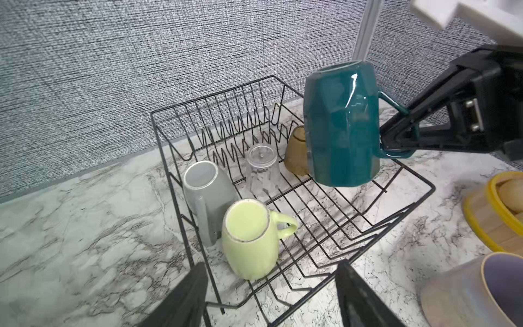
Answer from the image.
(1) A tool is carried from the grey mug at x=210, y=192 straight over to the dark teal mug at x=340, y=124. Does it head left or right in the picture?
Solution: right
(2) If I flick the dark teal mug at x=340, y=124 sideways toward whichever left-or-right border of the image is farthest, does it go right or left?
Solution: left
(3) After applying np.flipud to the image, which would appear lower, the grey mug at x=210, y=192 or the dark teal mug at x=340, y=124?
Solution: the dark teal mug
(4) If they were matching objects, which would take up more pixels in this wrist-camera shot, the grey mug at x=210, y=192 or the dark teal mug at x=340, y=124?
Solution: the dark teal mug
